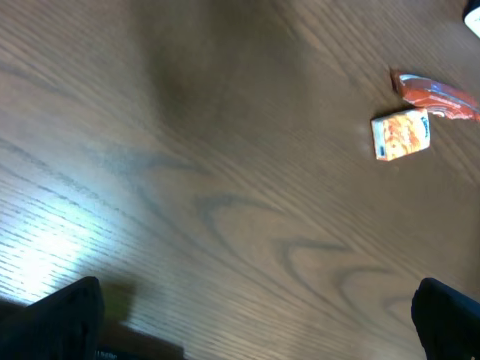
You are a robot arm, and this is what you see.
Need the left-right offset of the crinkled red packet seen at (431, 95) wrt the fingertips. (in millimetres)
231 millimetres right.
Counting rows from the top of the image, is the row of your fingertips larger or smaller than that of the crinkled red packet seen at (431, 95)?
Larger.
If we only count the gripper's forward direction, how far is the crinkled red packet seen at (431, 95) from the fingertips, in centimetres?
36 centimetres.
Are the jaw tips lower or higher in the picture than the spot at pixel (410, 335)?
Higher.
